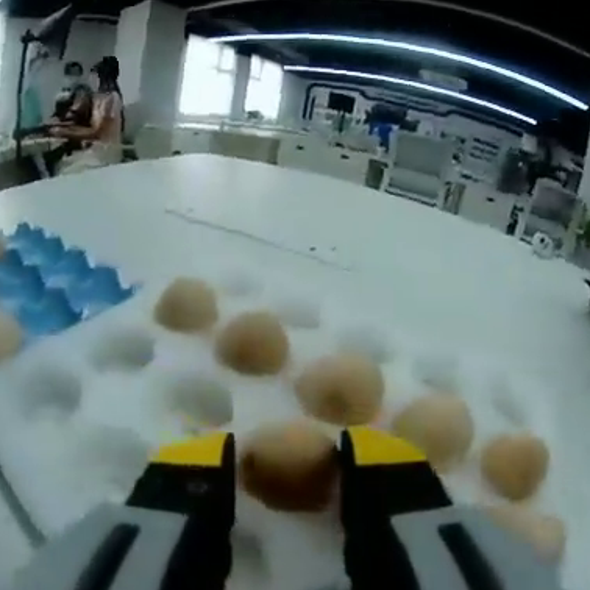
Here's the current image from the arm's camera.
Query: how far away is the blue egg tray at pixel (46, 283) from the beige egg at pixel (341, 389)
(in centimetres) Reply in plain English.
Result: The 3D distance between the beige egg at pixel (341, 389) and the blue egg tray at pixel (46, 283) comes to 22.4 cm.
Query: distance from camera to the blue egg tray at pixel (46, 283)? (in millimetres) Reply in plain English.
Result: The depth of the blue egg tray at pixel (46, 283) is 202 mm.
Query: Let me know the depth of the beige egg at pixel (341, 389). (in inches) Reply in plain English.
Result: From where the picture was taken, the beige egg at pixel (341, 389) is about 5.6 in away.
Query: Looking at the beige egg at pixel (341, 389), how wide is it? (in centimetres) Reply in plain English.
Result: The real-world width of the beige egg at pixel (341, 389) is close to 4.1 cm.
